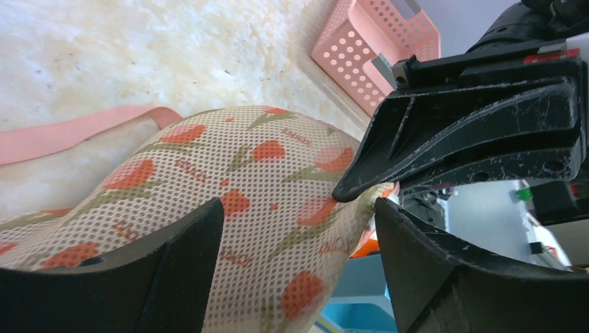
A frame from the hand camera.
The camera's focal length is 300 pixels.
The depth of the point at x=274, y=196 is 18.1 cm.
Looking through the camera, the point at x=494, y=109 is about 14.3 cm away.
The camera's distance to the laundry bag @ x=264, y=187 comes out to 18.4 cm.
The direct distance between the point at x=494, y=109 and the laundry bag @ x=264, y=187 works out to 12.9 cm.
